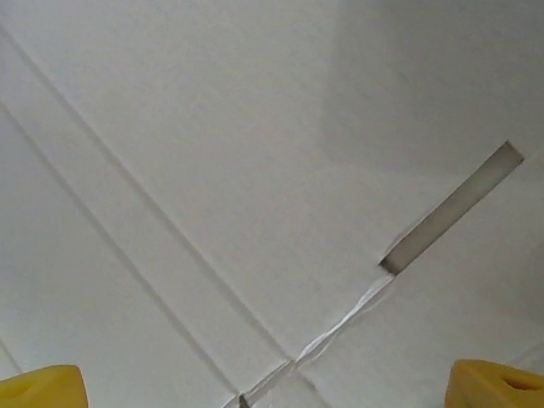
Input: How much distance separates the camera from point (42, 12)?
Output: 17 centimeters
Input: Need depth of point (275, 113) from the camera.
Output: 13 centimeters
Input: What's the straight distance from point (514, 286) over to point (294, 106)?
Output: 6 centimeters
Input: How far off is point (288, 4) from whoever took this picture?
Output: 12 centimeters
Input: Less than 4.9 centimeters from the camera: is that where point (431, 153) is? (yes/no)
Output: no
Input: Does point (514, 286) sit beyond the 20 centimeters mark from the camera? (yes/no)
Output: no
